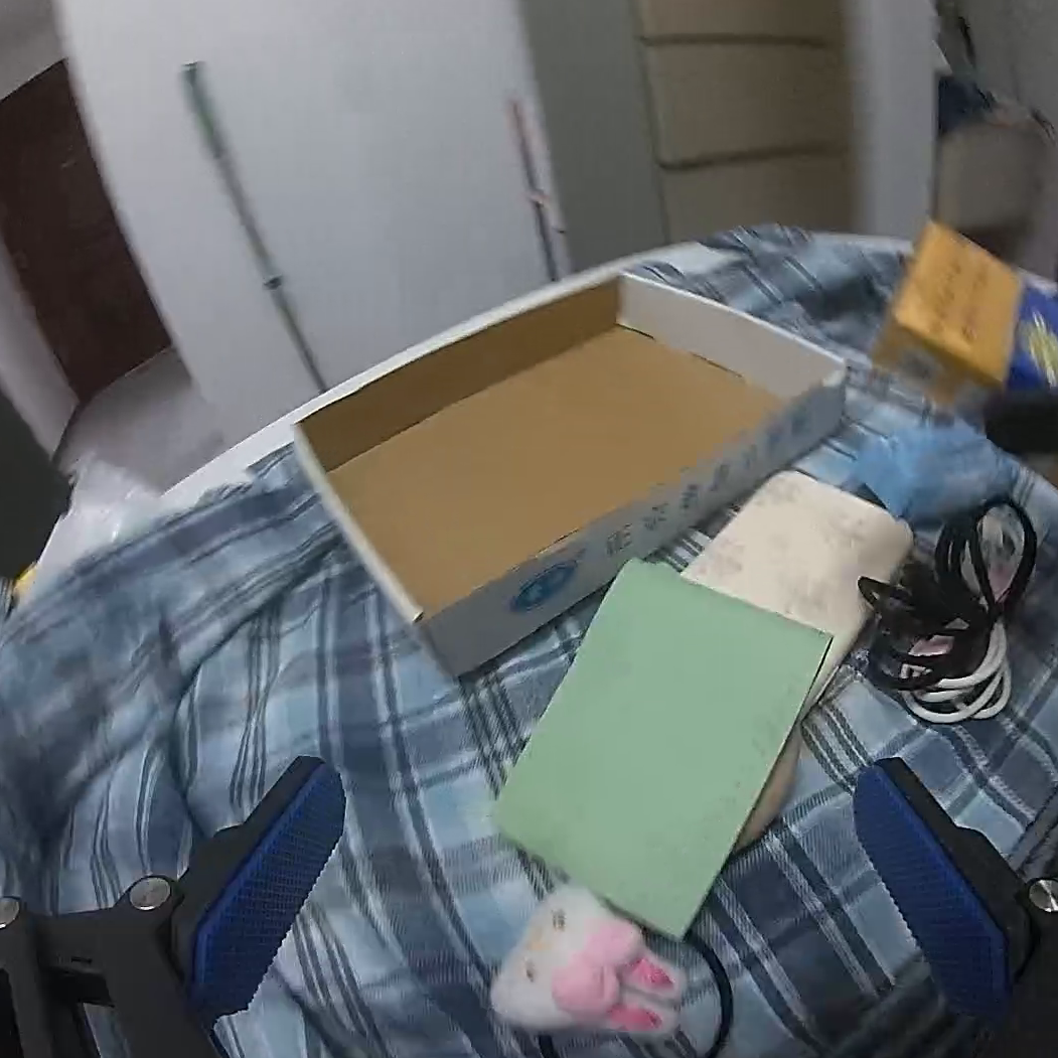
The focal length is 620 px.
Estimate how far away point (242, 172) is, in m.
0.893
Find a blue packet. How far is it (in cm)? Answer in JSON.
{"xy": [931, 457], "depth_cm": 24.1}
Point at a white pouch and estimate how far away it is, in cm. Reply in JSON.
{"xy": [811, 550], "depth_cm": 24.1}
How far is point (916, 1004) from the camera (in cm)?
11.5
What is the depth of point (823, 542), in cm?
24.3
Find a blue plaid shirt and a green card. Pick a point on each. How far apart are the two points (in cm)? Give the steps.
Blue plaid shirt: pixel (196, 627), depth ≈ 24.6 cm
Green card: pixel (670, 740), depth ≈ 17.1 cm
Gap across the image ≈ 21.1 cm
Depth gap = 24.6 − 17.1 = 7.5 cm
Total distance = √(gap across the image² + depth gap²) = √(21.1² + 7.5²) = 22.4 cm
